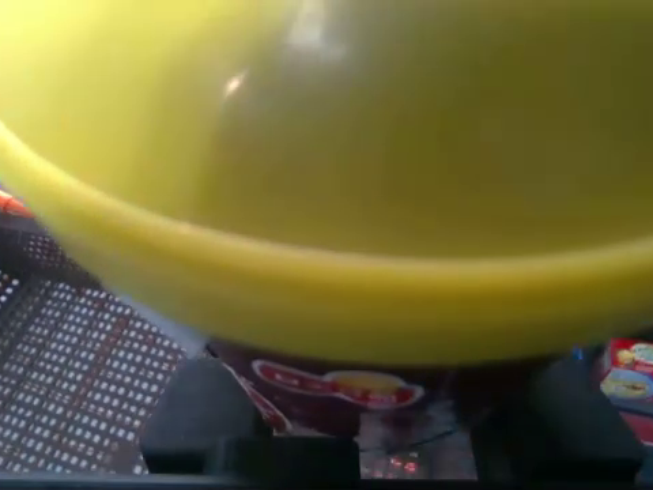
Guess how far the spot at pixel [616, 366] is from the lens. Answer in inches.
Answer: approx. 20.7 in
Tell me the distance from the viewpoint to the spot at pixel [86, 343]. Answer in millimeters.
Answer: approx. 472 mm
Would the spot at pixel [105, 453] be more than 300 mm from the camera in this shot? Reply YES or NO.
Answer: YES
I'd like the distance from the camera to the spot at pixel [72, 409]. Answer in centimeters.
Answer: approx. 43.2 cm
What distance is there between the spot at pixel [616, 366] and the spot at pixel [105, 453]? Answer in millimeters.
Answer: approx. 564 mm
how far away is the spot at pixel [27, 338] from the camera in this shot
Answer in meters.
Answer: approx. 0.490 m
